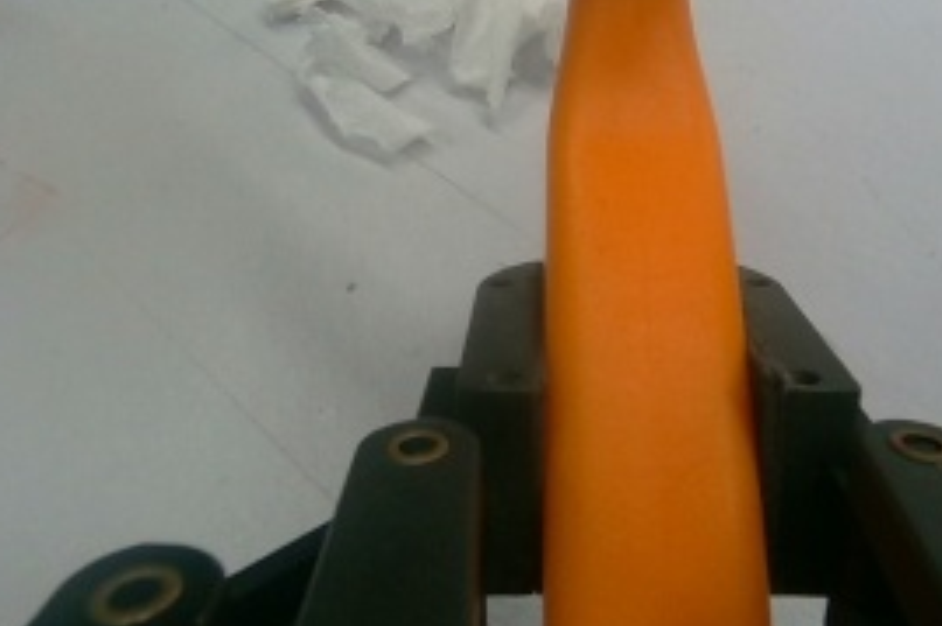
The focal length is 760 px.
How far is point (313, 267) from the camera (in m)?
0.23
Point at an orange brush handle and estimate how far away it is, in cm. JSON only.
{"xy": [656, 571], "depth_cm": 7.3}
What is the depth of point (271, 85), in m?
0.27
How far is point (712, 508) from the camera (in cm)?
7.5
